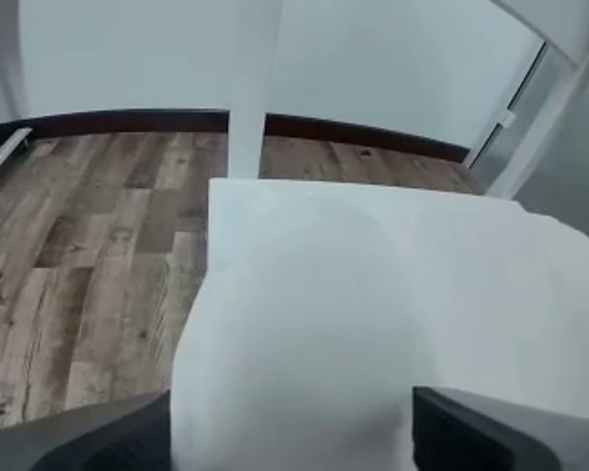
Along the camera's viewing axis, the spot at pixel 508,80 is 111.2 centimeters out.
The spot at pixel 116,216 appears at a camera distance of 78.4 centimeters.
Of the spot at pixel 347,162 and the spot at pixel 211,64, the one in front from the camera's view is the spot at pixel 211,64.
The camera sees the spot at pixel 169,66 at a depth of 97.3 centimeters.
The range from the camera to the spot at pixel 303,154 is 117.6 centimeters.
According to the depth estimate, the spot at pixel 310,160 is 115.0 centimeters from the camera.
